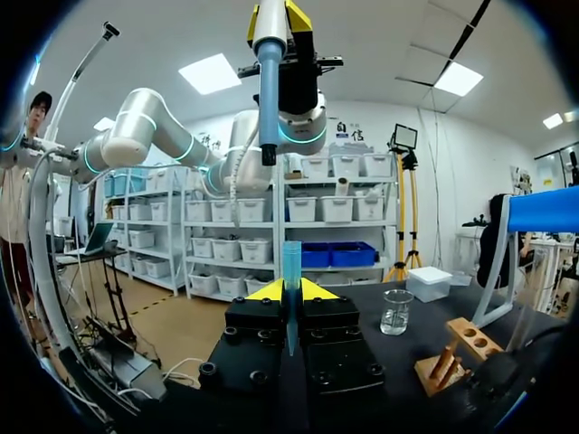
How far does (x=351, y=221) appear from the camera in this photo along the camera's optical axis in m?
1.711

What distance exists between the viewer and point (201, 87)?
1788 mm

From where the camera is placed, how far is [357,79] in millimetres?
1808

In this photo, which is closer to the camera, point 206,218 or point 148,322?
point 148,322

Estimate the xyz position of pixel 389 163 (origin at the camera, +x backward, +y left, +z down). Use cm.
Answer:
(-167.5, -94.7, -47.5)

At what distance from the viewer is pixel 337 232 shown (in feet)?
7.438

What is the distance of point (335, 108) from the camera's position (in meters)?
2.319

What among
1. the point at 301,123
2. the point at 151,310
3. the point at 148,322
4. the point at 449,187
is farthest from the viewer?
the point at 449,187

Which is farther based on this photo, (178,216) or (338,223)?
(178,216)

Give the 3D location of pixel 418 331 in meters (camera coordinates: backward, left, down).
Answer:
(-0.270, -0.256, 0.247)

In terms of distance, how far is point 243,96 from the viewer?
7.200ft

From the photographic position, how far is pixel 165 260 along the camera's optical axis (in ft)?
7.692

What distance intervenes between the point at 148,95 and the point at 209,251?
196.2 cm

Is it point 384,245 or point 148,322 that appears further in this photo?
point 384,245

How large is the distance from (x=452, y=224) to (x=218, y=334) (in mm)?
3117

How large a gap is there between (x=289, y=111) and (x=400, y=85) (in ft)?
8.125

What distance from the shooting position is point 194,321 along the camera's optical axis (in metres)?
1.449

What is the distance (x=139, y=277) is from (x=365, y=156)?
348.2 centimetres

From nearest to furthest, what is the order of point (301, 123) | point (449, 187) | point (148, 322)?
point (301, 123), point (148, 322), point (449, 187)

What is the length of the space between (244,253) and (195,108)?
89.01 inches

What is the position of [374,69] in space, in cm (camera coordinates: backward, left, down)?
(-157.5, -92.6, -161.5)

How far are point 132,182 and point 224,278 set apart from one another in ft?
7.576

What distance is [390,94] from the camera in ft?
6.536
